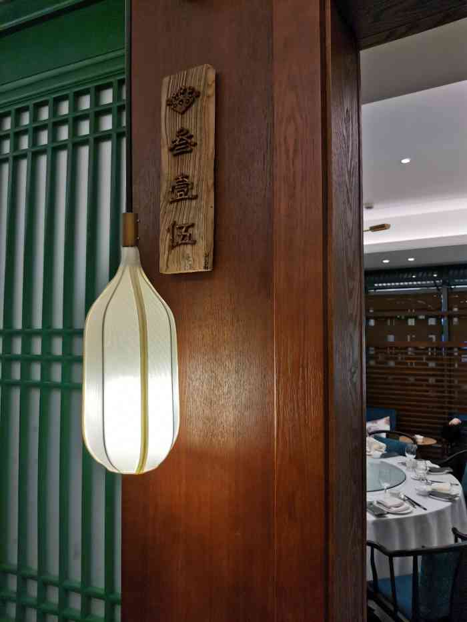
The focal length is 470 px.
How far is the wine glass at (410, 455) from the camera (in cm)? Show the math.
Edge pixels: (411, 443), (410, 470)
True size ≈ 19.0 cm
Size in pixels = sqrt((411 - 410)^2 + (470 - 443)^2) = 27 px
Depth = focal length * true size / size in pixels = 470 * 19.0 / 27 = 330.7 cm
